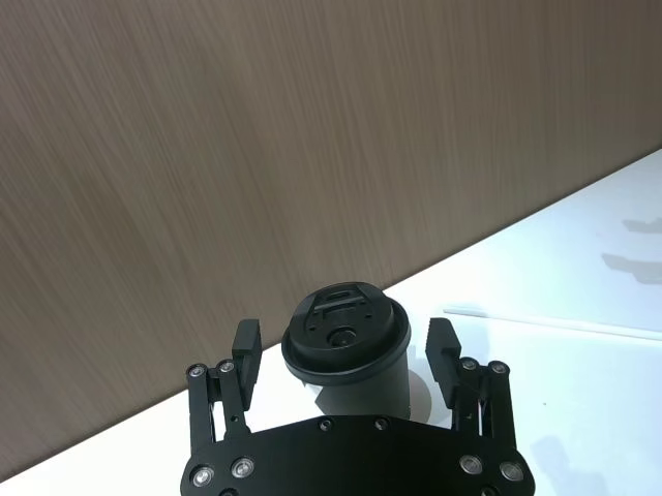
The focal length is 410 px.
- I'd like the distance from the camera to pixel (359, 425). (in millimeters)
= 128
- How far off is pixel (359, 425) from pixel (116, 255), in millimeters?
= 308
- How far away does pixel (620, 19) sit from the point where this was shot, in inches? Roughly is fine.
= 21
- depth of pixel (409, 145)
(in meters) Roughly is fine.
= 0.45
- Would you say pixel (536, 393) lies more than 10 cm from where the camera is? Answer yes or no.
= Yes.
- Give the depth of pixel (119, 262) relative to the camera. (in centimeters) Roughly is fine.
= 36
